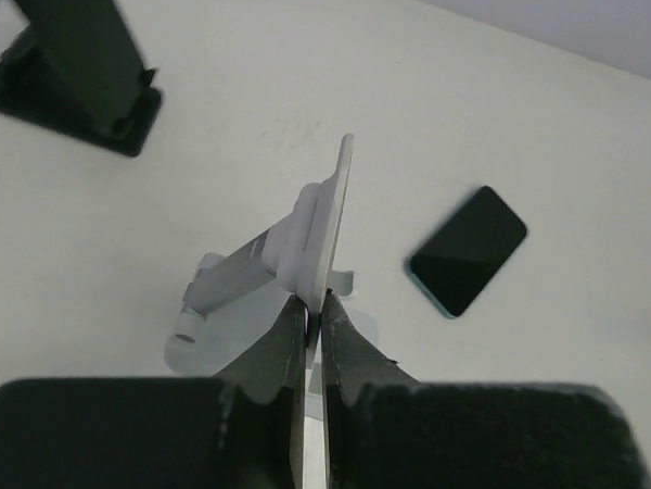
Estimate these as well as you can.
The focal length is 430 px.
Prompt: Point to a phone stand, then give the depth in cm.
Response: (328,215), 13.6 centimetres

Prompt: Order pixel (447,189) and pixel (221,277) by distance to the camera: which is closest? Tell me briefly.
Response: Pixel (221,277).

